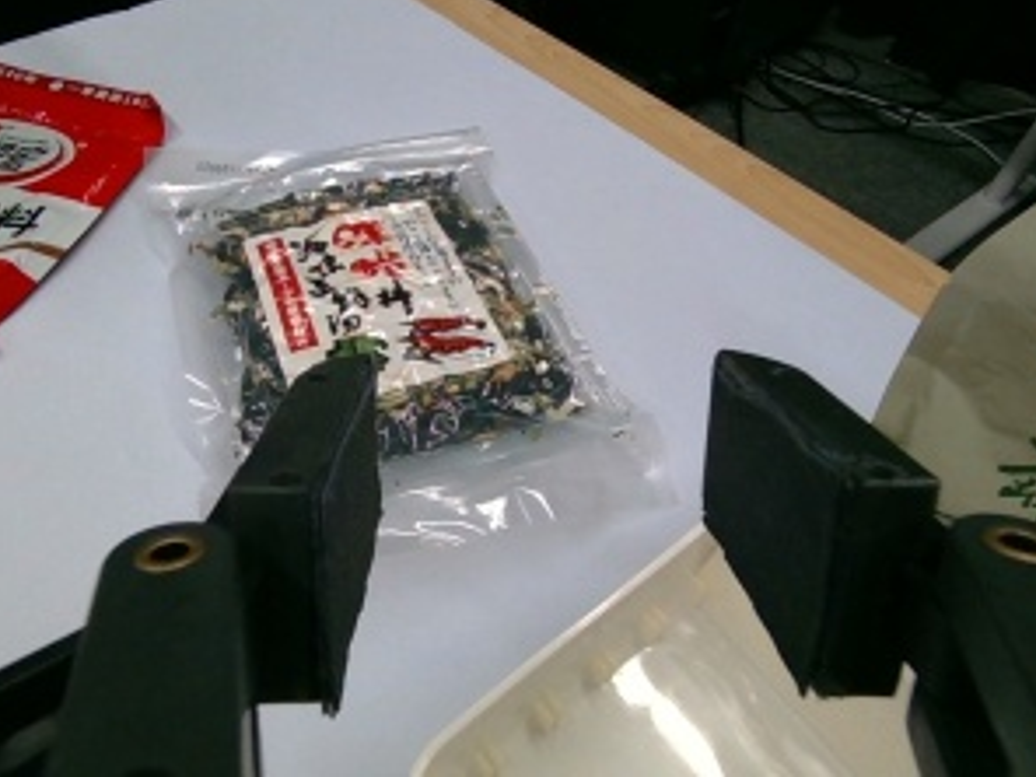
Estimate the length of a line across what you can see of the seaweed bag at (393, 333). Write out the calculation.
Actual size ≈ 17.4 cm
Opposite edges: (192, 368), (561, 305)
Apparent size = √((561 − 192)² + (368 − 305)²) = 374 px
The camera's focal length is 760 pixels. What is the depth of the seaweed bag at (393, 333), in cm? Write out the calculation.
Distance from the camera = focal length × actual size / apparent size = 760 × 17.4 / 374 = 35.4 cm
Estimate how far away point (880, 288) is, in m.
0.424
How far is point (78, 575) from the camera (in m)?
0.285
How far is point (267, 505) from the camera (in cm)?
6.9
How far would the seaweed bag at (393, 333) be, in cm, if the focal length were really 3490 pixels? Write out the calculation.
Distance from the camera = focal length × actual size / apparent size = 3490 × 17.4 / 374 = 162.4 cm
